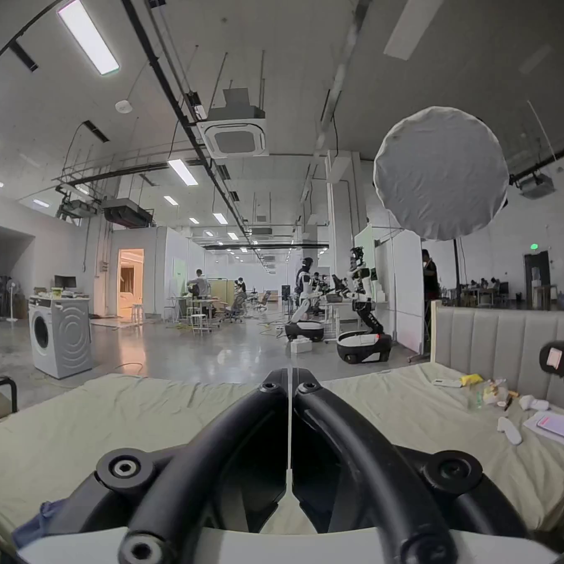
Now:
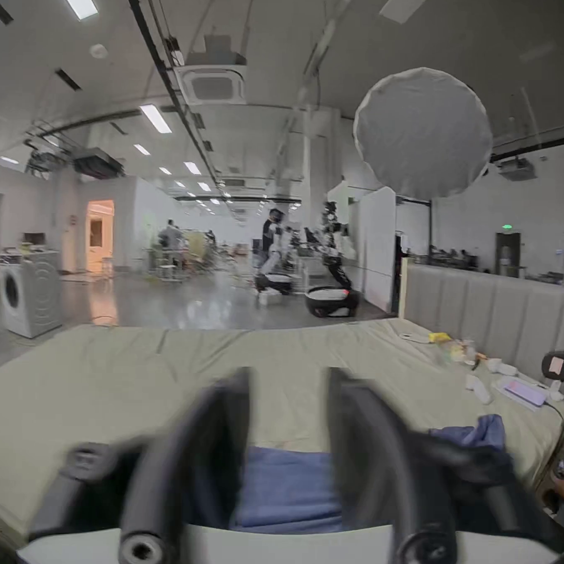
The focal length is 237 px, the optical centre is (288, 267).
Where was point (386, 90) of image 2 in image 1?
[401, 134]
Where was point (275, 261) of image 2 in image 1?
[305, 308]
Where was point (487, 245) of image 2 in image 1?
[516, 269]
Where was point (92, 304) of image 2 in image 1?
[122, 349]
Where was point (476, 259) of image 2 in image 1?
[507, 286]
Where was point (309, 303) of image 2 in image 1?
[340, 350]
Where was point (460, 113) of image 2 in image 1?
[473, 147]
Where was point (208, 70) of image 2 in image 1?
[229, 124]
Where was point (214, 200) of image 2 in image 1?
[242, 249]
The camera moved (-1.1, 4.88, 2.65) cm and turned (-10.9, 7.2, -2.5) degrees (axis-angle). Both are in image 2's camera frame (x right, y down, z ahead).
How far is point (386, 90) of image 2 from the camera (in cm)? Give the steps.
Same point in image 1: (401, 134)
Lens distortion: too large to triangulate
Depth ≈ 97.1 cm
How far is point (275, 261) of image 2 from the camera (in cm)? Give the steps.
Same point in image 1: (305, 308)
Lens distortion: small
Corrected for the turn = (305, 308) rotated by (10.9, -7.2, 2.5) degrees = (274, 262)
Shift in x = 274 − 275 = -1 px, too small to triangulate
Depth ≈ 437.4 cm
